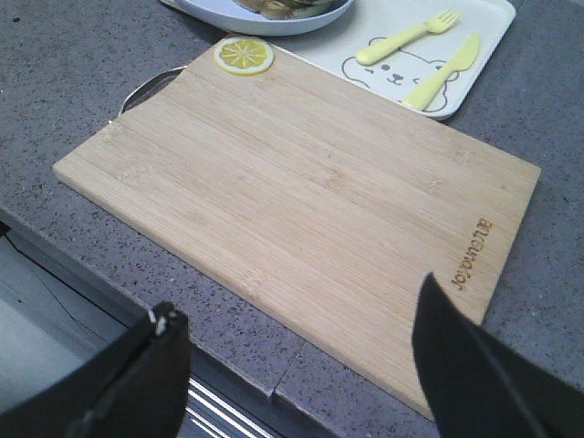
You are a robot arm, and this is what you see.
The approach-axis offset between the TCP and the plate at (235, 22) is 0.390 meters.
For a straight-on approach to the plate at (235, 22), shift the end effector 0.059 meters to the left and 0.087 meters up.
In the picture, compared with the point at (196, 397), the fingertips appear higher.
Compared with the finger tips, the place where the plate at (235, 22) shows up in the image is higher.
